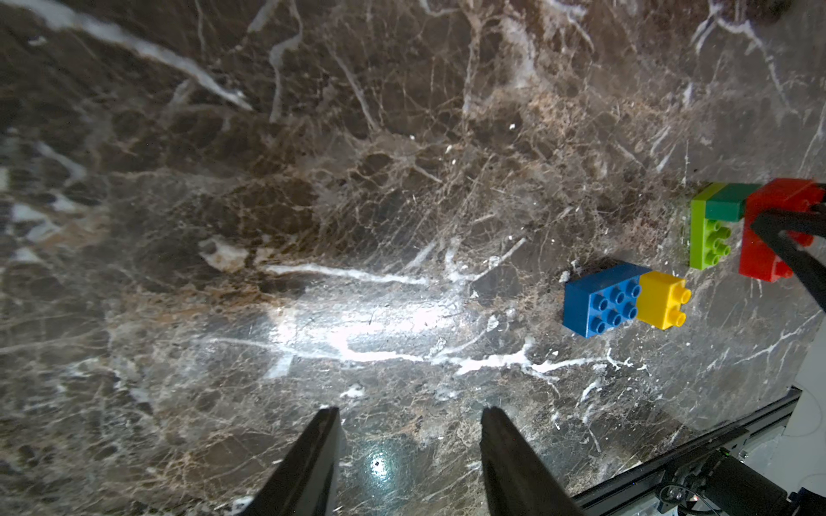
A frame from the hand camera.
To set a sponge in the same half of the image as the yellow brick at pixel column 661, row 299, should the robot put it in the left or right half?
right
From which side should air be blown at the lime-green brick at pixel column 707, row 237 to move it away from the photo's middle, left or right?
left
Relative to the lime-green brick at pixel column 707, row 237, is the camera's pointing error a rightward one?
no
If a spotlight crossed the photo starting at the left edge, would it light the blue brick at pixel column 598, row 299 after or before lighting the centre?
after
